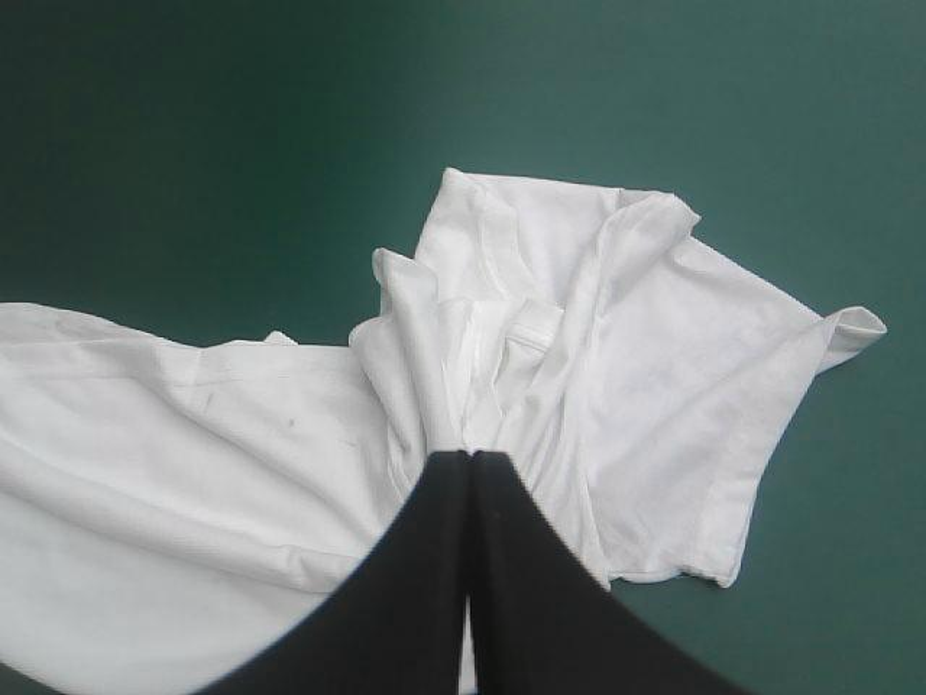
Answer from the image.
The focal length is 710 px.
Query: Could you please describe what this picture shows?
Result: A crumpled white garment lies on a dark green surface, with the black fingers of a gripper reaching in from the bottom edge.
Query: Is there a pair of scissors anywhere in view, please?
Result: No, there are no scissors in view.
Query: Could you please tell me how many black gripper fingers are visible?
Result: Two black gripper fingers are visible.
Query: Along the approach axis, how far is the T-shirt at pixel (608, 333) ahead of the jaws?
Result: 28.0cm
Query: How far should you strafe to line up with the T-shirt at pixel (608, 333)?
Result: right: 8.3cm
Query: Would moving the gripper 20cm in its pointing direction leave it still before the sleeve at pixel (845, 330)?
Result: yes
